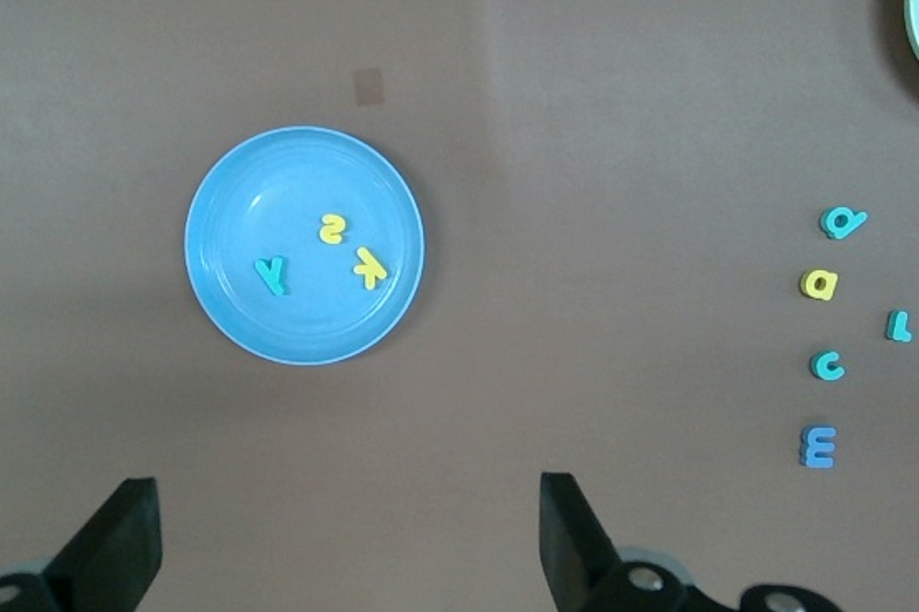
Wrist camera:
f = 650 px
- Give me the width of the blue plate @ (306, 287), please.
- roughly 197 millimetres
